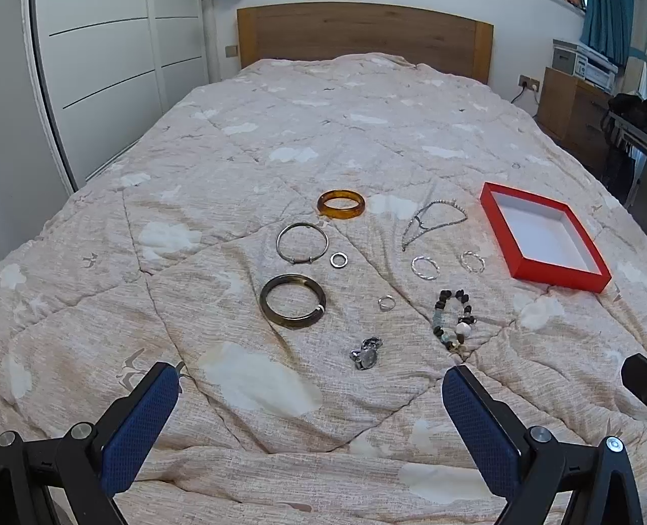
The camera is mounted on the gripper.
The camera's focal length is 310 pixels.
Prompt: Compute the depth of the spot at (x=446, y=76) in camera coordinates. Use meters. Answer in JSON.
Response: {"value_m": 1.303}

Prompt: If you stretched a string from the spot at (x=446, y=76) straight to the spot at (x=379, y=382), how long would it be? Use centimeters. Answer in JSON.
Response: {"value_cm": 159.2}

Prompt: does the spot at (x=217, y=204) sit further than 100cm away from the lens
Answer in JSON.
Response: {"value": false}

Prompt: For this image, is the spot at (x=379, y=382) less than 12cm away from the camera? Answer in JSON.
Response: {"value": false}

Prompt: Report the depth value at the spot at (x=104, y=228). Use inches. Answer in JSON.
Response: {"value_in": 17.5}

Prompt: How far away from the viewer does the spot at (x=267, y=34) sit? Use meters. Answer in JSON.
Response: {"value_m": 1.528}

